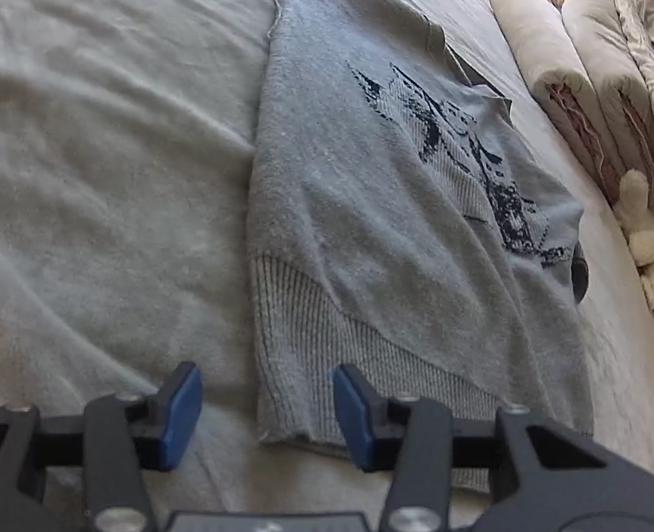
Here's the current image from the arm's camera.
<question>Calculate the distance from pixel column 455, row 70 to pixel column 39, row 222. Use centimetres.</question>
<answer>Looks like 52.4 cm.</answer>
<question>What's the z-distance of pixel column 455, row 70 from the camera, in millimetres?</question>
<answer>Somewhere near 549 mm.</answer>
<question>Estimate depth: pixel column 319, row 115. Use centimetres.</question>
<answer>Somewhere near 28.6 cm.</answer>
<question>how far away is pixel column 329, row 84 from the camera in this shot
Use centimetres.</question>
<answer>Roughly 31.5 cm from the viewpoint.</answer>
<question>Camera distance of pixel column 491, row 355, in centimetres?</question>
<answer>Pixel column 491, row 355 sits about 29.6 cm away.</answer>
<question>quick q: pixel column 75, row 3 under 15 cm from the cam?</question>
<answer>no</answer>
